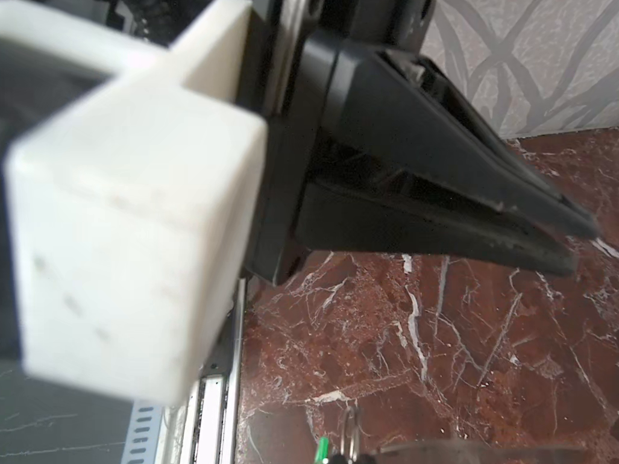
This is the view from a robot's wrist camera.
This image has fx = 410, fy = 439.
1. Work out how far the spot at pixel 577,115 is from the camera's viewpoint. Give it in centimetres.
73.5 centimetres
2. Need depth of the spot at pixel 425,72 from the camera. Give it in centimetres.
13.3 centimetres
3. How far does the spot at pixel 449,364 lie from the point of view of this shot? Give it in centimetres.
49.1 centimetres
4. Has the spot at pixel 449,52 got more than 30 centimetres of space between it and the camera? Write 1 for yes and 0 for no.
1
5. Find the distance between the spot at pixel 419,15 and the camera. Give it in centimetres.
13.3 centimetres
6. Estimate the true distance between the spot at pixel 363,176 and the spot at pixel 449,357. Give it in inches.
17.4 inches
